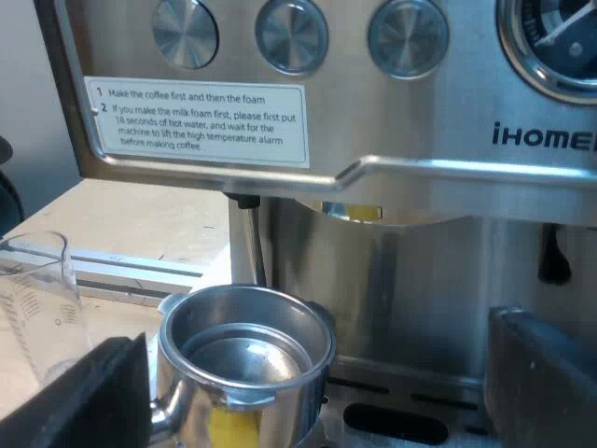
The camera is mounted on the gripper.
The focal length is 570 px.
object width the sticker at (196, 119): 1.0 inches
nearer the camera, the brand name at (546, 138) or the sticker at (196, 119): The brand name
dist the brand name at (546, 138) to the sticker at (196, 119): 3.8 inches
